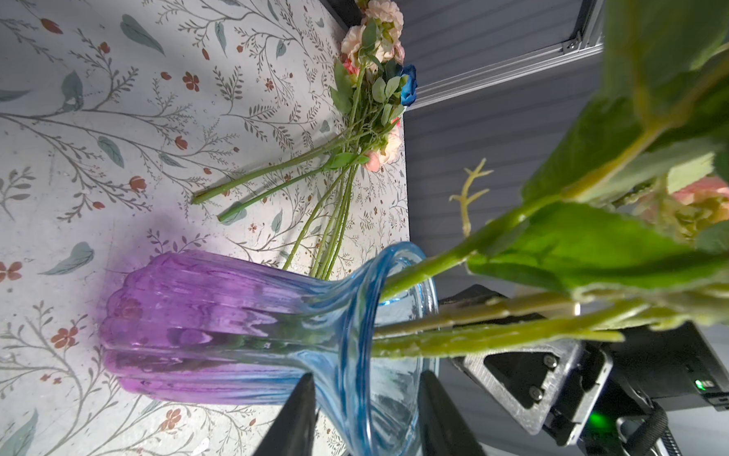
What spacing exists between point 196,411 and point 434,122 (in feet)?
2.70

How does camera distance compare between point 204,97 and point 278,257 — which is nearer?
point 204,97

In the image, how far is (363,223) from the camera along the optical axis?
55.4 centimetres

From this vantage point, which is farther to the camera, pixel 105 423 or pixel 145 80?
pixel 145 80

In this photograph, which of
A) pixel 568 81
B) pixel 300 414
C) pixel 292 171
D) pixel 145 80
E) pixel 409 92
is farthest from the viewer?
pixel 568 81

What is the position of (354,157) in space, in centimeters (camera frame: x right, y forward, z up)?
(-1.7, 47.5, 11.3)

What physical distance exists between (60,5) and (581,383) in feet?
1.40

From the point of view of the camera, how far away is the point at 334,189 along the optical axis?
0.47 meters

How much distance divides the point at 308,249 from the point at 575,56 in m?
0.76

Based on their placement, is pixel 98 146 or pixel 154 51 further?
pixel 154 51

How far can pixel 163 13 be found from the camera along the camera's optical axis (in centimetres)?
25.3

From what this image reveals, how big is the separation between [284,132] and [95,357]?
0.941 feet

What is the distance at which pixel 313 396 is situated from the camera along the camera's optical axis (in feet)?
0.28

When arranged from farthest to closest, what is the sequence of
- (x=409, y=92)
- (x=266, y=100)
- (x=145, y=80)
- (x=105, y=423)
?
(x=409, y=92) > (x=266, y=100) > (x=145, y=80) > (x=105, y=423)

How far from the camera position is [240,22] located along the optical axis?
0.33 m

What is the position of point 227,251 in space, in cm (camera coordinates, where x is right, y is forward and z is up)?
(-14.4, 29.2, -2.3)

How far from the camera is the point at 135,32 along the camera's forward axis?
23.3cm

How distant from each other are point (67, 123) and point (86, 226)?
6.8 cm

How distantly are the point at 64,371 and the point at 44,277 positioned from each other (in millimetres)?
59

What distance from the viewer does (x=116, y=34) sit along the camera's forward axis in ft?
0.73

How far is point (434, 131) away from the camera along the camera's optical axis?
2.734 ft

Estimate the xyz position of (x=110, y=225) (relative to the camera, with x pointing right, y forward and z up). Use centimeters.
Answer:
(-19.2, 21.0, 0.2)

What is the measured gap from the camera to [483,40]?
64.6 centimetres
